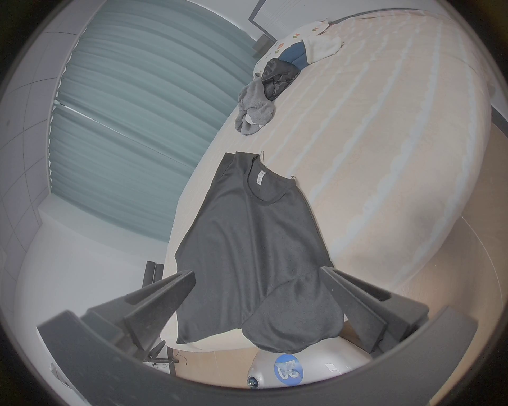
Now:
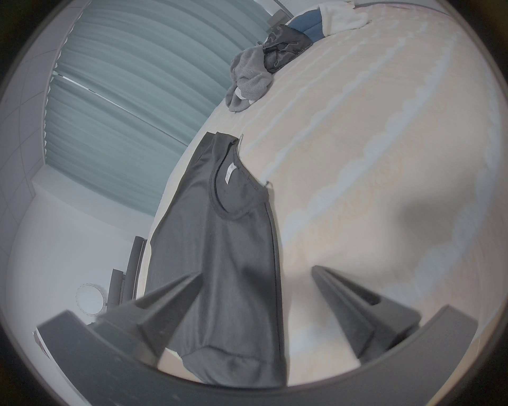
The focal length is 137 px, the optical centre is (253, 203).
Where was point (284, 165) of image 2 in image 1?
[301, 165]
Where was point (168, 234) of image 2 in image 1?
[200, 241]
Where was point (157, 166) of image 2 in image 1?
[165, 191]
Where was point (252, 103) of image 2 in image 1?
[261, 127]
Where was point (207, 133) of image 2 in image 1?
[226, 154]
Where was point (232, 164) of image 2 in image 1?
[261, 171]
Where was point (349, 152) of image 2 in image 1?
[336, 151]
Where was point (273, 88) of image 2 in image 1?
[277, 114]
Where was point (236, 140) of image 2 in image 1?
[258, 156]
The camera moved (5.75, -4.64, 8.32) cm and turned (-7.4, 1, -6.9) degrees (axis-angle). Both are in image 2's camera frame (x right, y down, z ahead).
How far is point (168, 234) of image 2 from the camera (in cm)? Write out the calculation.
Match in image 1: (200, 241)
Lens distortion: too large to triangulate
Depth ≈ 36.8 cm
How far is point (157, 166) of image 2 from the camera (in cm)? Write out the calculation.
Match in image 1: (165, 191)
Lens distortion: too large to triangulate
Depth ≈ 159.3 cm
